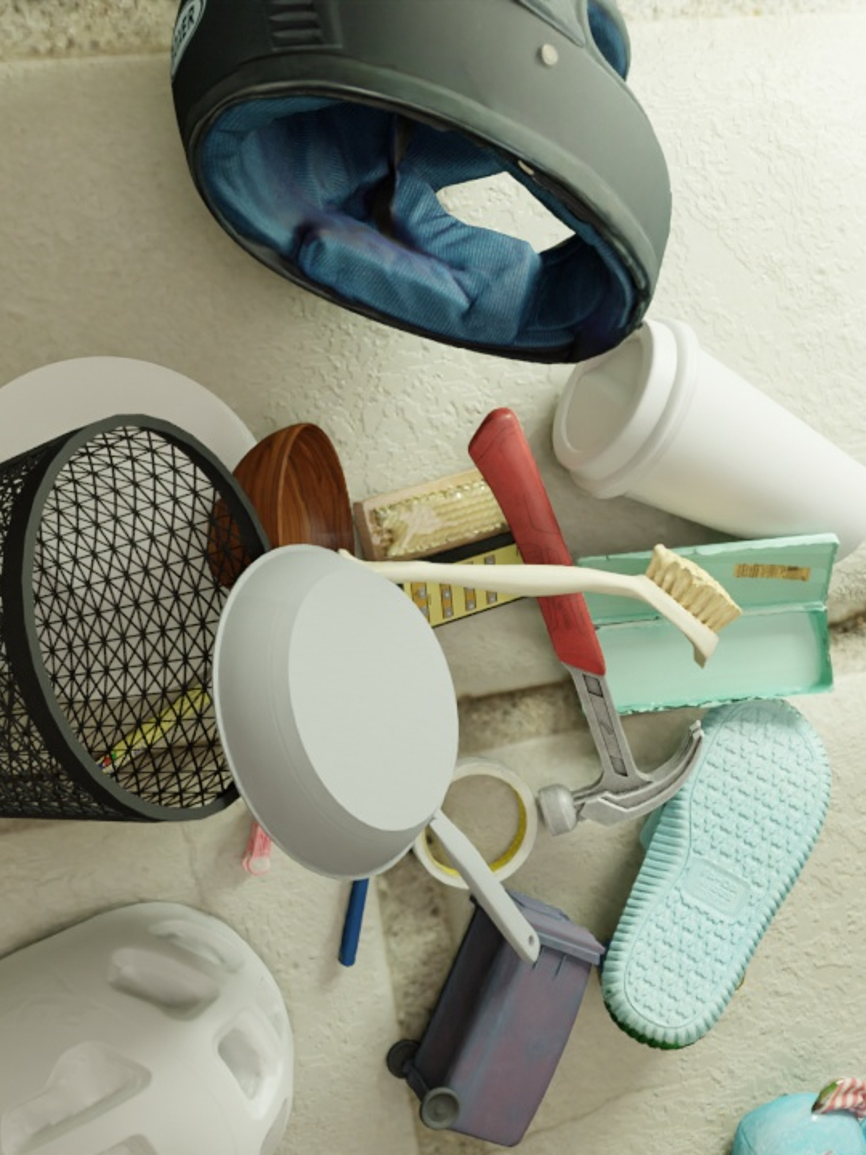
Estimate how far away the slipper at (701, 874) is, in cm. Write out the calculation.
Opposite edges: (796, 708), (621, 1030)
Actual size across the view ≈ 26.8 cm
Size in pixels = sqrt((796 - 621)^2 + (1030 - 708)^2) = 366 px
Focal length ≈ 1470 px
Distance from the camera = focal length * actual size / size in pixels = 1470 * 26.8 / 366 = 107.6 cm
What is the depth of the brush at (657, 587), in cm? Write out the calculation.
Opposite edges: (362, 561), (712, 656)
Actual size across the view ≈ 23.7 cm
Size in pixels = sqrt((712 - 362)^2 + (656 - 561)^2) = 363 px
Distance from the camera = focal length * actual size / size in pixels = 1470 * 23.7 / 363 = 96.0 cm
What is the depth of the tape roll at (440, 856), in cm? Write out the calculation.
Opposite edges: (514, 771), (449, 887)
Actual size across the view ≈ 9.6 cm
Size in pixels = sqrt((514 - 449)^2 + (887 - 771)^2) = 133 px
Distance from the camera = focal length * actual size / size in pixels = 1470 * 9.6 / 133 = 106.1 cm
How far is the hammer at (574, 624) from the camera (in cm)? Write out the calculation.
Opposite edges: (515, 413), (596, 824)
Actual size across the view ≈ 29.0 cm
Size in pixels = sqrt((596 - 515)^2 + (824 - 413)^2) = 419 px
Distance from the camera = focal length * actual size / size in pixels = 1470 * 29.0 / 419 = 101.7 cm
